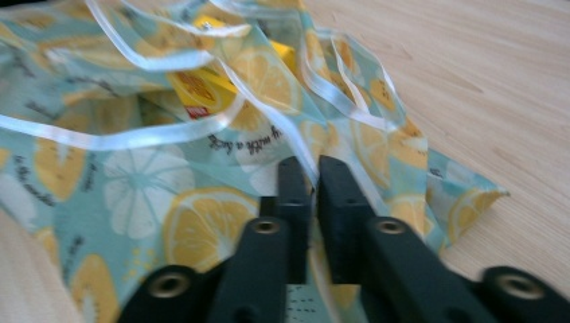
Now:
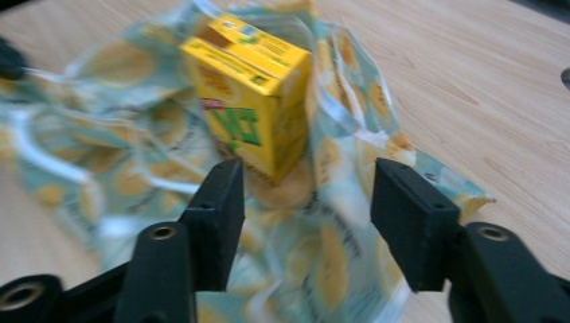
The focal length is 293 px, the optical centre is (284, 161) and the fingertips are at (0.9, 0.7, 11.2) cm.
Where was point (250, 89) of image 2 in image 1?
[230, 92]
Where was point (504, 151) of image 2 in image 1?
[515, 140]
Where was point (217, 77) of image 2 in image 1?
[196, 82]
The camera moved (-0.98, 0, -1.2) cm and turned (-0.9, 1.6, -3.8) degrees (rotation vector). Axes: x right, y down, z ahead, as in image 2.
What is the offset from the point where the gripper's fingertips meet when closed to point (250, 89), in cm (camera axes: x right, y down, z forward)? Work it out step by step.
Match in image 1: (230, 92)
Lens distortion: small
With the camera's turn undone = (230, 92) rotated by (0.9, -1.6, 3.8) degrees = (226, 83)
Parallax in x = 226 - 250 = -24 px
Pixels from centre = 226 - 284 = -58 px
Depth = (focal length * move right - pixels from centre * move ahead) / parallax = (293 * (-0.98) - (-58) * (-1.2)) / (-24) = (-287.14 - 69.6) / (-24) = -356.74 / (-24) = 14.9 cm
Right of the camera = (x - centre x) * depth / focal length = (250 - 284) * 14.9 / 293 = -1.7 cm
Down from the camera = (y - centre y) * depth / focal length = (89 - 161) * 14.9 / 293 = -3.7 cm
Offset = (right, down, depth) - fingertips = (-1.7, -3.7, 14.9) - (0.9, 0.7, 11.2) = (-2.6, -4.4, 3.7) cm
Is that point where the fingertips would close? no
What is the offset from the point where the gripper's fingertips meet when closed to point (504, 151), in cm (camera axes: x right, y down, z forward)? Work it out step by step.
Match in image 1: (515, 140)
Lens distortion: small
With the camera's turn undone = (515, 140) rotated by (0.9, -1.6, 3.8) degrees = (503, 151)
Parallax in x = 503 - 504 = -1 px, too small to triangulate
Depth ≈ 24.9 cm
Right of the camera ≈ 18.9 cm
Down from the camera ≈ -0.8 cm
Offset = (right, down, depth) - fingertips = (18.9, -0.8, 24.9) - (0.9, 0.7, 11.2) = (18.0, -1.5, 13.7) cm
Is that point where the fingertips would close? no
